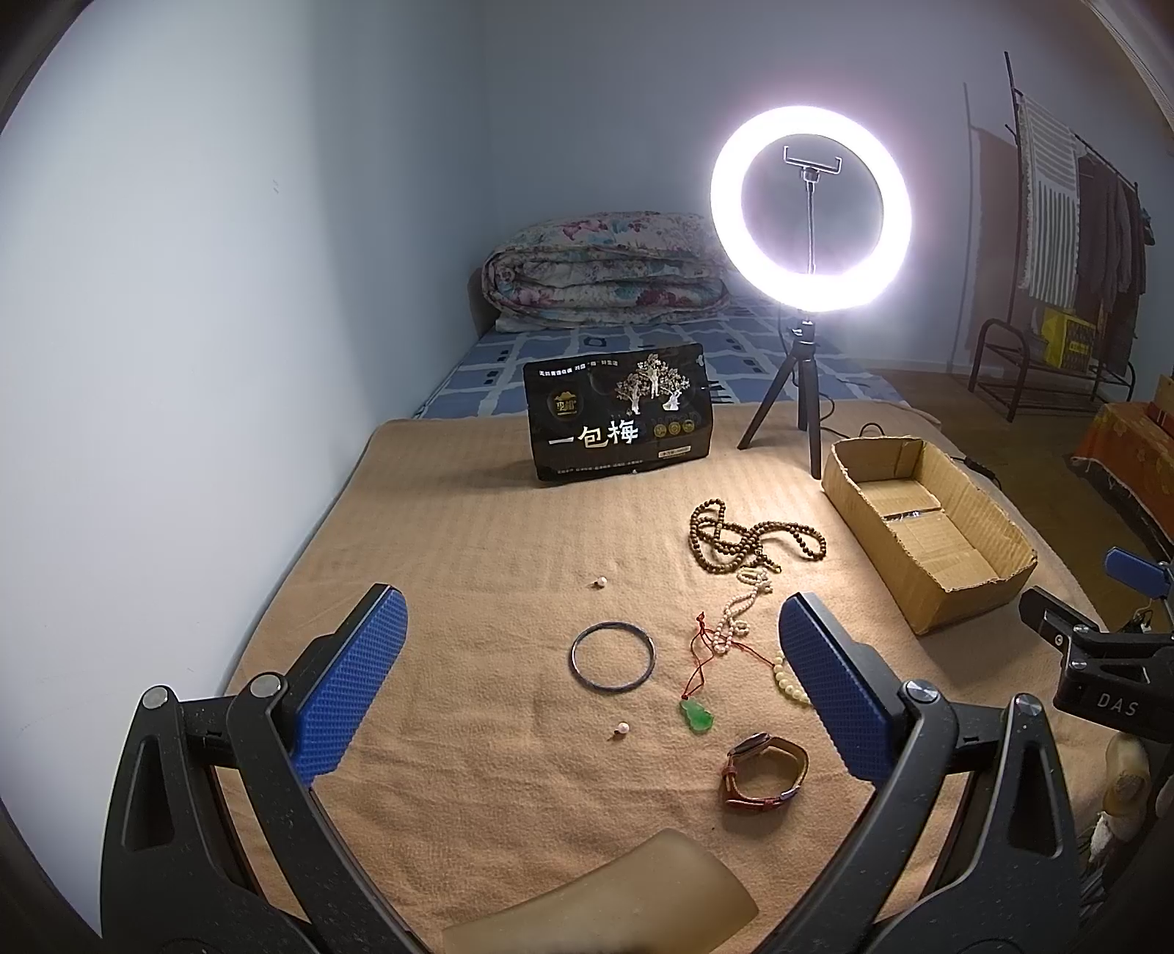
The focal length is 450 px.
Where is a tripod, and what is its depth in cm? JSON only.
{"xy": [800, 356], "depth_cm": 53.6}
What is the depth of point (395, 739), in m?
0.280
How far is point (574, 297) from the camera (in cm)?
122.6
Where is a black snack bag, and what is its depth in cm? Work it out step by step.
Location: (625, 412)
Endpoints: (530, 424), (710, 400)
Size in the image = sqrt((710 - 530)^2 + (424 - 400)^2) = 182 px
Physical size ≈ 23.4 cm
Depth = focal length * physical size / size in the image = 450 * 23.4 / 182 = 57.9 cm
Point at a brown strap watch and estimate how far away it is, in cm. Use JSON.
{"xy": [760, 743], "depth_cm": 24.9}
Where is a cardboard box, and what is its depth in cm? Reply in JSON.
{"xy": [952, 558], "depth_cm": 37.3}
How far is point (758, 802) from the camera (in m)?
0.215
